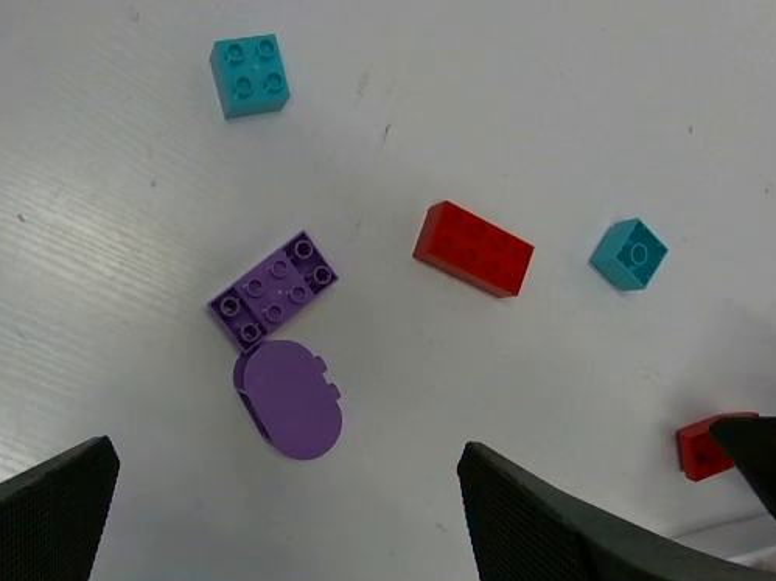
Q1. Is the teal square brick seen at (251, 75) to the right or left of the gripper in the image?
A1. left

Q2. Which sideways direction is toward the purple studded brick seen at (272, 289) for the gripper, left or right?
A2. left

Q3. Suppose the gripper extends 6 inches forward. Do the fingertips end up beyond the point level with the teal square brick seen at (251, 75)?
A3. no

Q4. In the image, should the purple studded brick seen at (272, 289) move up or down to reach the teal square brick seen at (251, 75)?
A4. up

